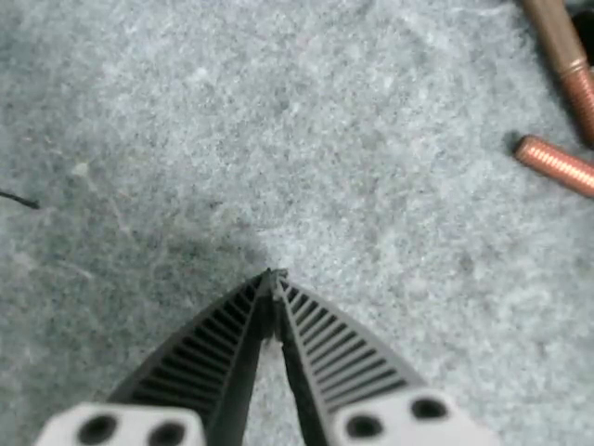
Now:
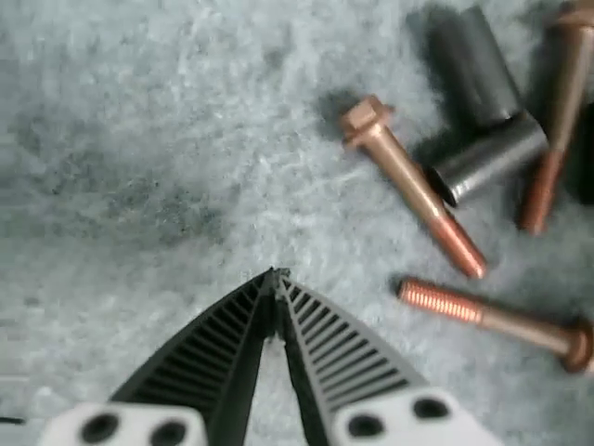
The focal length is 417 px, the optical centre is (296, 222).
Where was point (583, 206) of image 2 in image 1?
out of view
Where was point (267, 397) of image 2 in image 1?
[337, 247]
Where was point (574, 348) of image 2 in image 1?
out of view
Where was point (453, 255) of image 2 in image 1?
[585, 118]
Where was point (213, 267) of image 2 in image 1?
[314, 81]
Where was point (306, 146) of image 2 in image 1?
out of view
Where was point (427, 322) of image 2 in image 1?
[541, 196]
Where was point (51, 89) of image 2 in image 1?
out of view
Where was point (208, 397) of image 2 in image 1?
on the gripper
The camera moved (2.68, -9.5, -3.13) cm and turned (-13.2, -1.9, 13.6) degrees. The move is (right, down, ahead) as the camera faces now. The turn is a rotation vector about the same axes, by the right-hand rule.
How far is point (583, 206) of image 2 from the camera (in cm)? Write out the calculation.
In image 1: out of view, so can't triangulate
Depth ≈ 14.7 cm
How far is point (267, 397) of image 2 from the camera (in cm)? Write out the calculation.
In image 1: (337, 247)
Lens distortion: small
With the camera's turn undone = (337, 247) rotated by (13.2, 1.9, -13.6) degrees = (345, 139)
Disparity in y = 139 - 397 = -258 px
Pixels from centre = 139 - 222 = -83 px
Depth = (focal length × move down - pixels from centre × move ahead) / disparity = (417 × (-9.5) - (-83) × (-3.13)) / (-258) = (-3961.5 - 259.79) / (-258) = -4221.29 / (-258) = 16.4 cm
